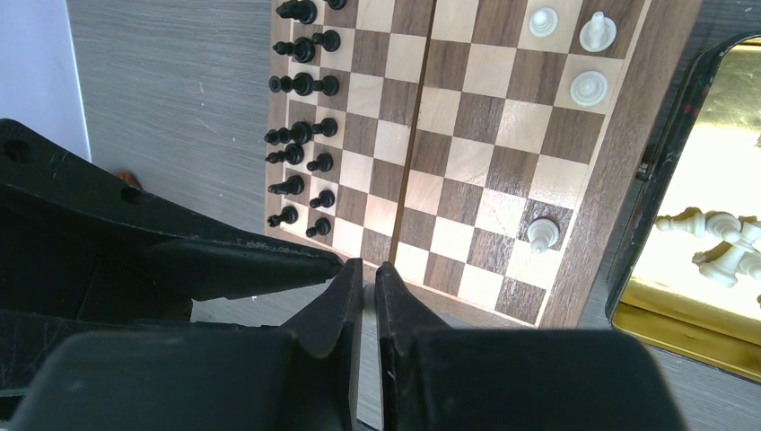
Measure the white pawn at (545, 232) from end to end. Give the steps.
True size ~ 1.9 cm
Opposite edges: (530, 241), (557, 227)
Size in the image = sqrt((557 - 530)**2 + (241 - 227)**2) = 30 px
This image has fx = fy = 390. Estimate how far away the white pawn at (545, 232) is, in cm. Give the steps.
Depth = focal length * true size / size in the image = 390 * 1.9 / 30 = 24.7 cm
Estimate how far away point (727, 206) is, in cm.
23.1
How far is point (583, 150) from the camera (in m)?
0.240
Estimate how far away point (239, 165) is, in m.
0.424
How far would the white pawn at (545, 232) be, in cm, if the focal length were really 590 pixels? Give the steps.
Depth = focal length * true size / size in the image = 590 * 1.9 / 30 = 37.4 cm
